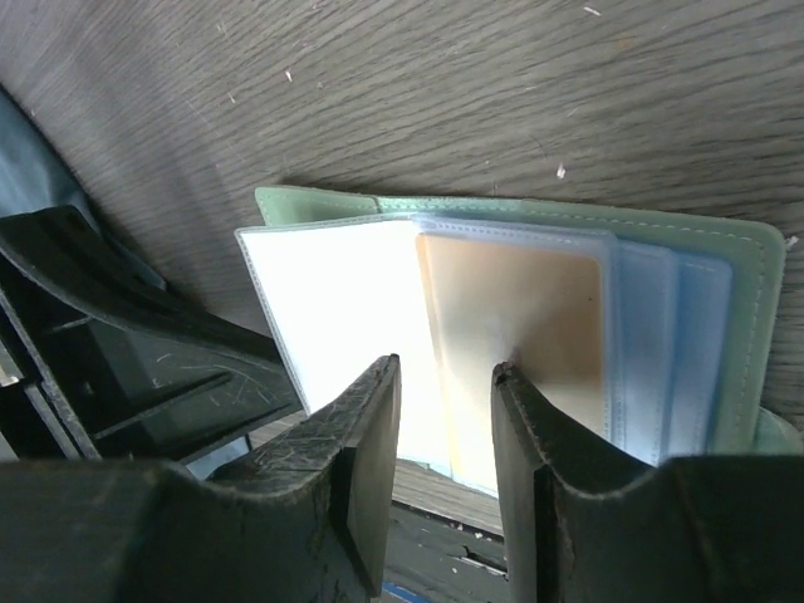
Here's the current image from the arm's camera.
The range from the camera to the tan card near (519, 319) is 14 cm.
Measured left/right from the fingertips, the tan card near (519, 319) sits 2 cm right.
